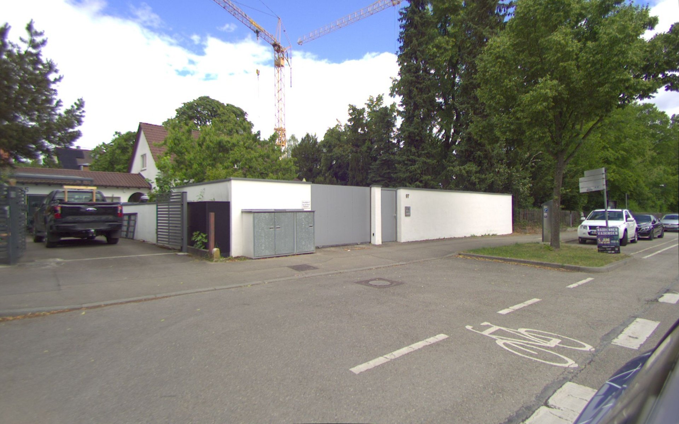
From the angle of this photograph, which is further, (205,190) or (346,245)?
(346,245)

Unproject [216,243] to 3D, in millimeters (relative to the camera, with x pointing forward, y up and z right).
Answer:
(9538, -919, -3205)

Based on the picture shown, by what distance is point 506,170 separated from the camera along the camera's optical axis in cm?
2370

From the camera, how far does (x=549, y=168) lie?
21981 mm

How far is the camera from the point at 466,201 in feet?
58.4

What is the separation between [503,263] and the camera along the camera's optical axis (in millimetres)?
9814

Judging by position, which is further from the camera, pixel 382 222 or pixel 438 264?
pixel 382 222

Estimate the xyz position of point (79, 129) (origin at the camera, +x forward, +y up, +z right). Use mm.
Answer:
(8785, 1903, -6388)

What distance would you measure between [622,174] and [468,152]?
18.3 m

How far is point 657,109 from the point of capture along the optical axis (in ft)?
153

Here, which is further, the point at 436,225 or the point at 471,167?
the point at 471,167

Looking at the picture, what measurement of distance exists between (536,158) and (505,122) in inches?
444

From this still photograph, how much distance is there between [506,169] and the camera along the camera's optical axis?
21642mm

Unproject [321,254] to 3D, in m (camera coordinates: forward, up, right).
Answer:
(10.39, -1.33, -0.40)

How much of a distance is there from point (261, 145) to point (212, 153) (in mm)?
5399

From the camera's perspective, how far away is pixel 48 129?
8.55 m

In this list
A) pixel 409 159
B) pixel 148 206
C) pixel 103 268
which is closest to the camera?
pixel 103 268

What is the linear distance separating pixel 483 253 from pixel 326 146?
2227 cm

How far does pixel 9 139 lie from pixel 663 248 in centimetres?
2150

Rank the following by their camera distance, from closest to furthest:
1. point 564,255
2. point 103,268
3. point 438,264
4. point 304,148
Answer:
point 103,268 → point 438,264 → point 564,255 → point 304,148

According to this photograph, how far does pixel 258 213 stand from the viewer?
31.5 feet

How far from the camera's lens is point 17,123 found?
26.7 feet

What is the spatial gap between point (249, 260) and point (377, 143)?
64.7 ft
